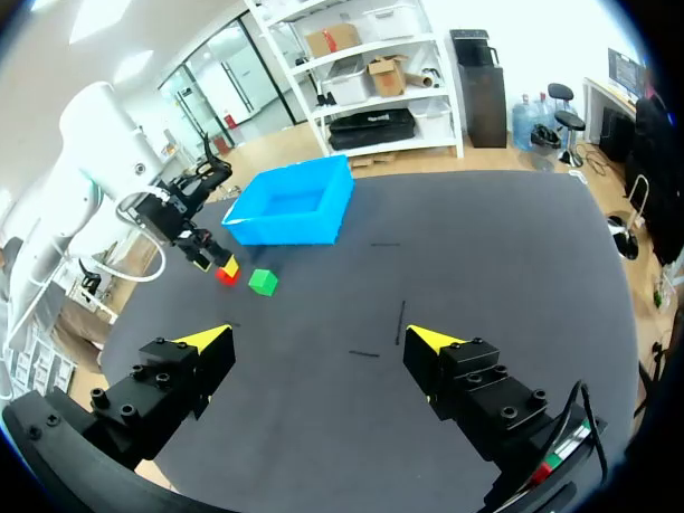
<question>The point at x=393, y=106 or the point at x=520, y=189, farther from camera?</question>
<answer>point at x=393, y=106</answer>
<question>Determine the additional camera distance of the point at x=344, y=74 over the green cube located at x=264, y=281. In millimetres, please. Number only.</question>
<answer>903</answer>
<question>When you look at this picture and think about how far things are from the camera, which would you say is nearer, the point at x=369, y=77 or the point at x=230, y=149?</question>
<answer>point at x=369, y=77</answer>
